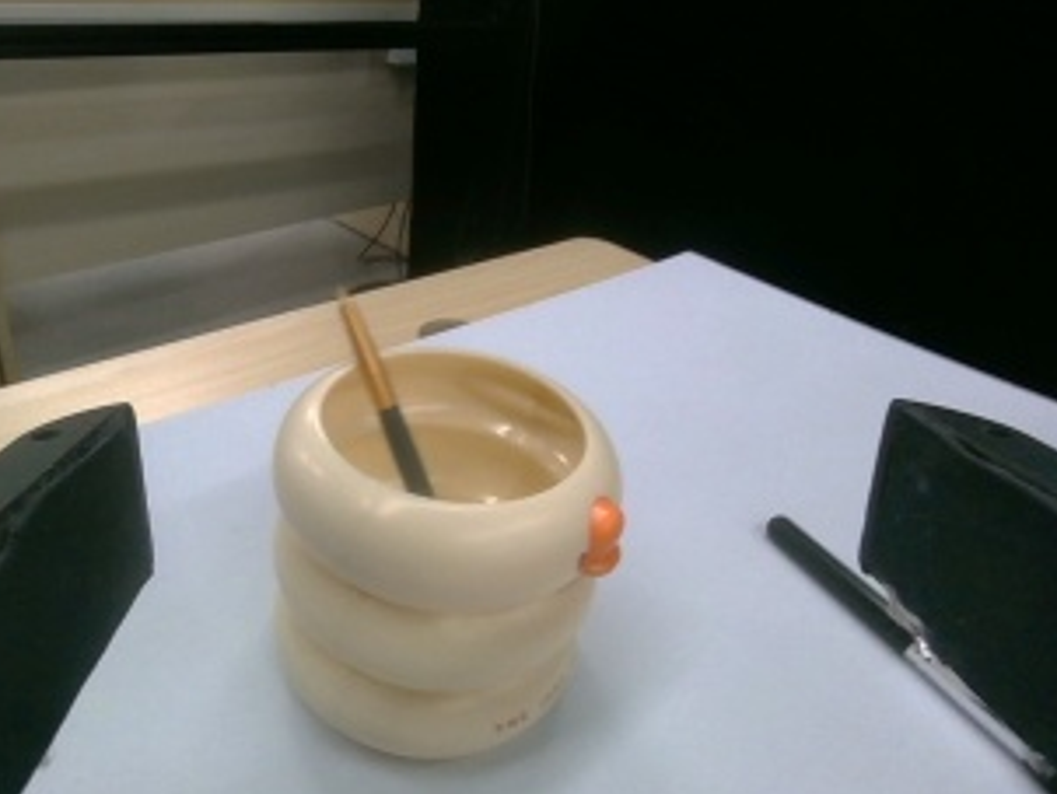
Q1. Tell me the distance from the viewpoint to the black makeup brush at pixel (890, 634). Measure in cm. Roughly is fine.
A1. It's 29 cm away.

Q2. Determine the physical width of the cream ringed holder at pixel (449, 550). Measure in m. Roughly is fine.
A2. 0.10 m, roughly.

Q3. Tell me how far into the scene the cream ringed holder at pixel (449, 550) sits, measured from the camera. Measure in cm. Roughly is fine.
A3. It's about 18 cm away.

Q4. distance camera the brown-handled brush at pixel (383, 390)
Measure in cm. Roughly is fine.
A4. Depth: 23 cm.

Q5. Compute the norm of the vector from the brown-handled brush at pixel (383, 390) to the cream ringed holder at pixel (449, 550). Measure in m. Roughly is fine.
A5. Somewhere around 0.06 m.

